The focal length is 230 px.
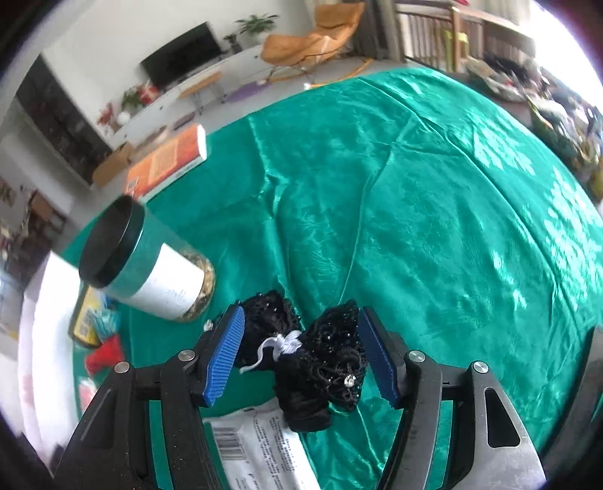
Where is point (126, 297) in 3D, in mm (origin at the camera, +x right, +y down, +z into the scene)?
(-143, 40, 152)

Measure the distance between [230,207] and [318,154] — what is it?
0.130 m

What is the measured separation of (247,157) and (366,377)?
31.5 centimetres

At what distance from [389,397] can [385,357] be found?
15 millimetres

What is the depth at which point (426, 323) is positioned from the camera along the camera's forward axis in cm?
15.3

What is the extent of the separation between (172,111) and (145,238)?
8.996ft

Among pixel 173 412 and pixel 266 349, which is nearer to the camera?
pixel 173 412

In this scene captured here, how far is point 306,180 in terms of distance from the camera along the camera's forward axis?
0.261m

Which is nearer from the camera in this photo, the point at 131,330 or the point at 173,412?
the point at 173,412

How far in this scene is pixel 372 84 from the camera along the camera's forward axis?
0.349 meters

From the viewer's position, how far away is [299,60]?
1233mm

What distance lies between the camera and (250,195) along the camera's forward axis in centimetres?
27.6

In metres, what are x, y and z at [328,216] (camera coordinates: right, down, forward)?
(0.030, -0.032, 0.226)

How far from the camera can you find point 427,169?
21.9 cm

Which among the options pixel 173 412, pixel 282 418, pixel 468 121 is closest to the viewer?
pixel 173 412

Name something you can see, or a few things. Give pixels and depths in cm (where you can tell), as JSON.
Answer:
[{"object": "black lace bow", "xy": [316, 350]}, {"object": "jar", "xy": [150, 259], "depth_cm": 15.7}]

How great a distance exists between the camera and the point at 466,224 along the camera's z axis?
177 millimetres

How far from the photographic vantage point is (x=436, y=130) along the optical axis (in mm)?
244
